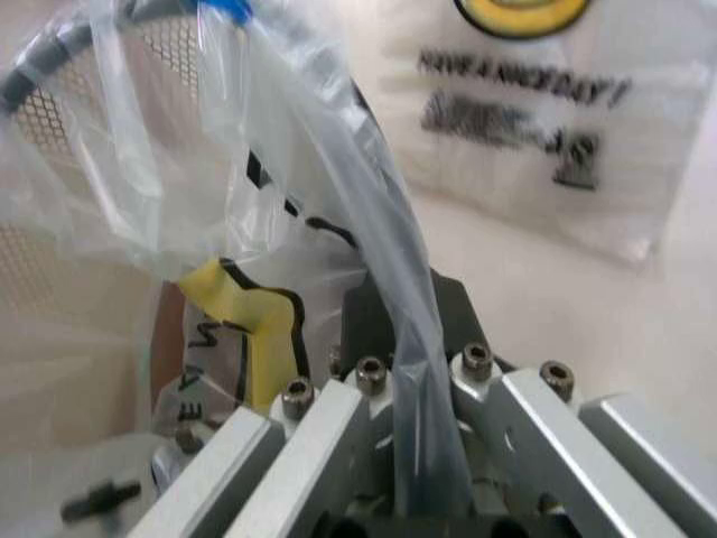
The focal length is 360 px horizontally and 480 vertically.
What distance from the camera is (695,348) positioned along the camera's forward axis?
34.7 cm

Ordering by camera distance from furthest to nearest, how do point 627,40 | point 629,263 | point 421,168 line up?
1. point 421,168
2. point 629,263
3. point 627,40

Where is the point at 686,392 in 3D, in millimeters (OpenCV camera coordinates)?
(337, 92, 366)

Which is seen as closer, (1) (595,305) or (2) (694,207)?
(2) (694,207)

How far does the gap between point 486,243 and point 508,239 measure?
0.028 meters

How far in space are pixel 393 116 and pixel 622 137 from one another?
0.786 feet

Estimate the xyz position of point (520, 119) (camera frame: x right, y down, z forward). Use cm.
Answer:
(16.5, -11.4, 36.1)

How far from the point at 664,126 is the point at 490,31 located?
6.22 inches

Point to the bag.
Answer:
(391, 258)

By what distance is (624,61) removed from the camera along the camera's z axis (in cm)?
29.2

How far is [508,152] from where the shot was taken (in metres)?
0.383

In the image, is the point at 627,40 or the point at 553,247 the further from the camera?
the point at 553,247

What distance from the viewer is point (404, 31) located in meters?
0.401

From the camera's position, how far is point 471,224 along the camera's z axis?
1.519ft

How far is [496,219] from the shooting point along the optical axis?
43.4 centimetres

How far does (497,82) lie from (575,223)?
0.133 metres

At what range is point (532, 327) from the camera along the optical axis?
0.457m

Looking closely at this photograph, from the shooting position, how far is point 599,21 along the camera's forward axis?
0.293 meters
